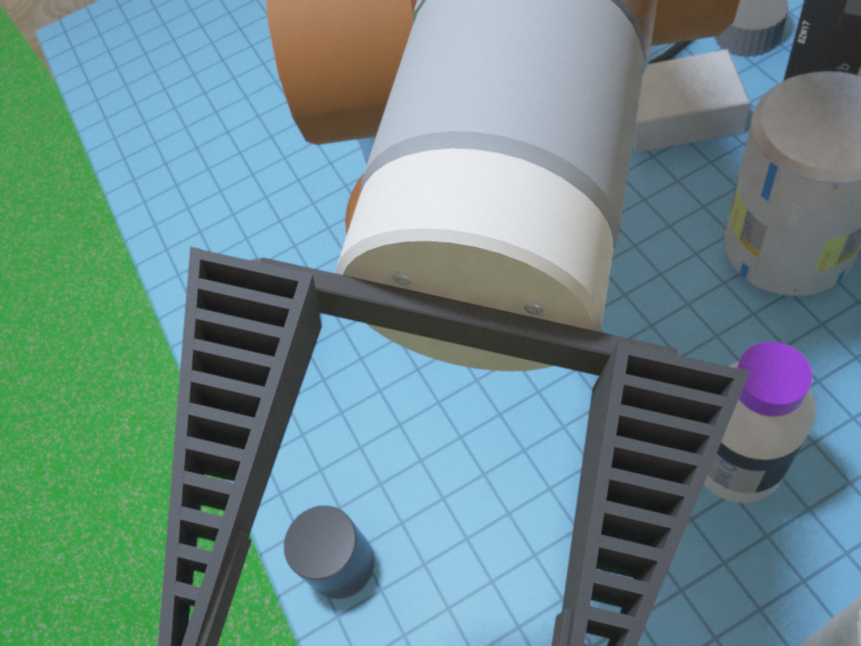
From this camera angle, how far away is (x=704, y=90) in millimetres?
541

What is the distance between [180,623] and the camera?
0.184 metres

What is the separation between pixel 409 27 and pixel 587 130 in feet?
0.579

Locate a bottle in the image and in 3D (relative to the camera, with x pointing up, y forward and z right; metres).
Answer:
(764, 424), at (-0.044, 0.364, 0.147)

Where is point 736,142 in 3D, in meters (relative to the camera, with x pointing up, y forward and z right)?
(0.120, 0.552, 0.204)

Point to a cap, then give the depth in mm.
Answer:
(755, 28), 569 mm

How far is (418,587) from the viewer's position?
1.434ft

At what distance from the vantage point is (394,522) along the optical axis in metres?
0.457

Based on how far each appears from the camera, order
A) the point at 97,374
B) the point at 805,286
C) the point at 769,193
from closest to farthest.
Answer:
the point at 769,193 < the point at 805,286 < the point at 97,374

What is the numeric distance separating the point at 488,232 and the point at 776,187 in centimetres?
28.3

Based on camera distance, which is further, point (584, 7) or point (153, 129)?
point (153, 129)

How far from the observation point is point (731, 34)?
0.581m

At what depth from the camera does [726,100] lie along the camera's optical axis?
21.00 inches

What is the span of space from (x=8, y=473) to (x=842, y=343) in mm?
1487

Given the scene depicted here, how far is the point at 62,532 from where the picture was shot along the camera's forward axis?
1.449m

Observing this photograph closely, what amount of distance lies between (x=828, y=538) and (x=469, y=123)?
1.066ft

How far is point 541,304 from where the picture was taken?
20.6 cm

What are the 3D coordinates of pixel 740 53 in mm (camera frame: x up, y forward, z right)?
(191, 588, 219)

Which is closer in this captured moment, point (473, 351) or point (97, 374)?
point (473, 351)
